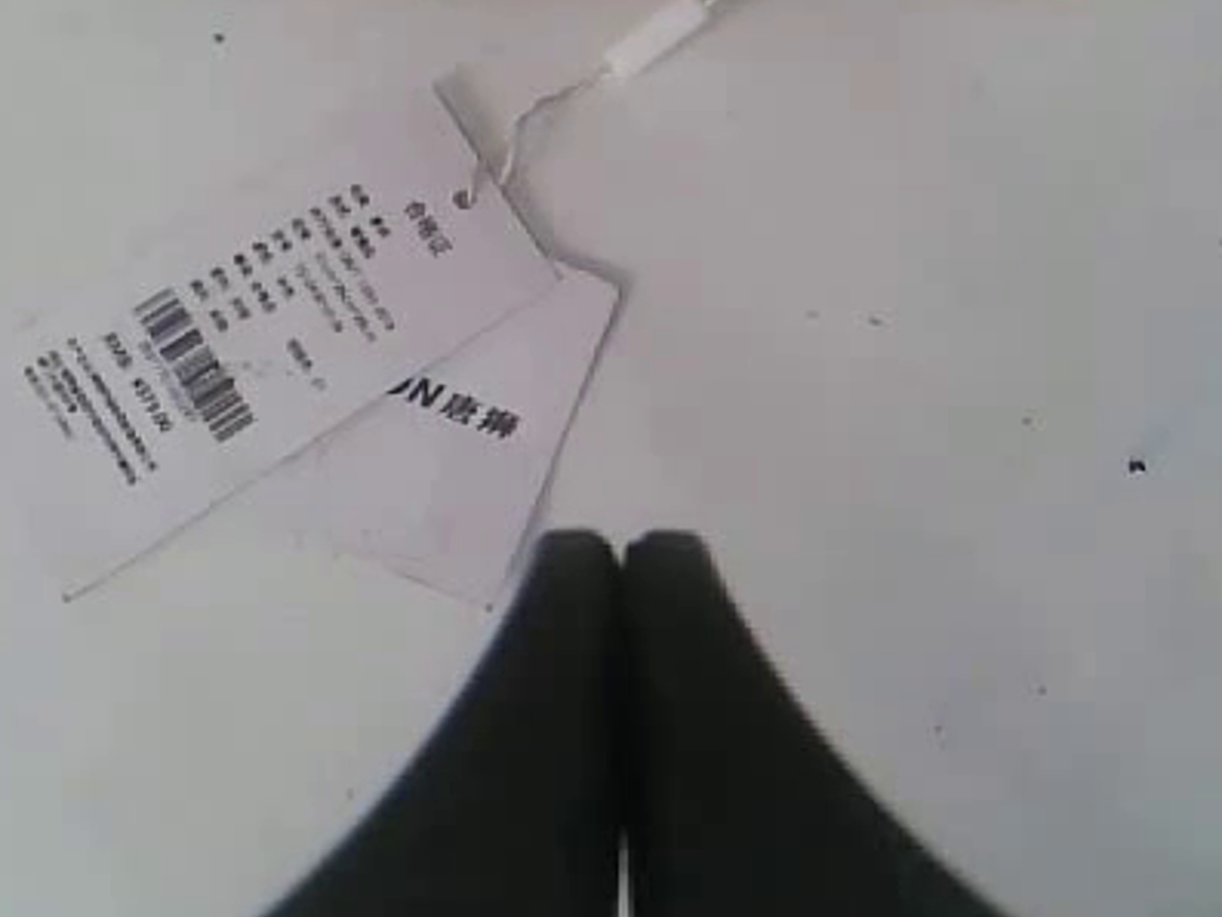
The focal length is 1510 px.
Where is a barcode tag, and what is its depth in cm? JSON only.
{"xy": [340, 275], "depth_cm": 29.1}
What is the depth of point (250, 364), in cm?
28.5
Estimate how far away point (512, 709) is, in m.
0.088
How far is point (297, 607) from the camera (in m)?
0.276
